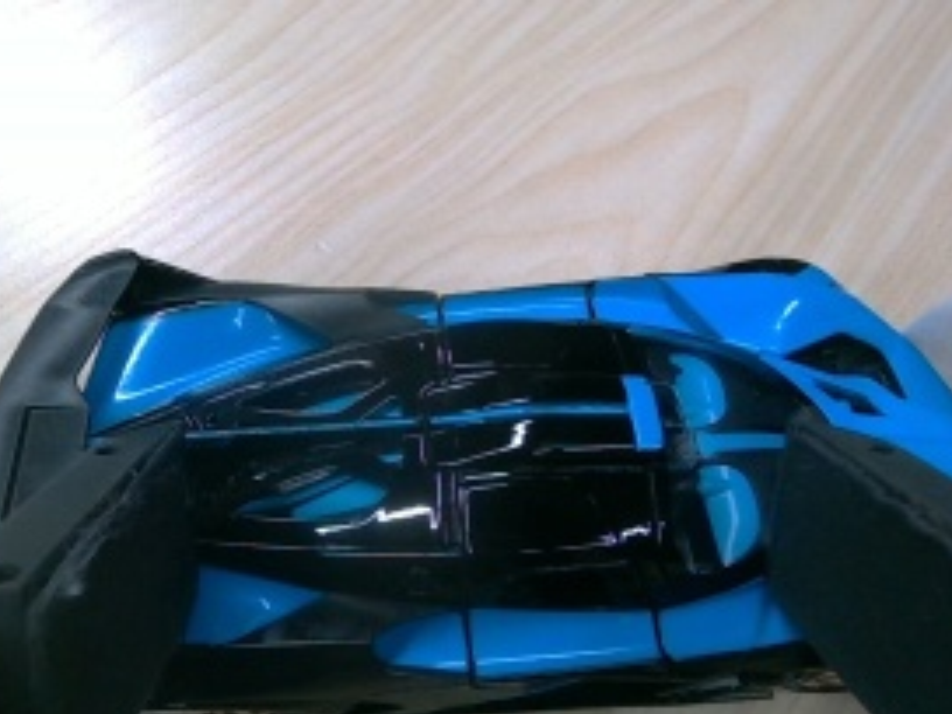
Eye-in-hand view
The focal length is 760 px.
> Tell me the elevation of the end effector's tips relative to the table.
Approximately 2.2 cm.
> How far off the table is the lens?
Approximately 12.4 cm.
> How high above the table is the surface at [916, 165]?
Approximately 0.0 cm.
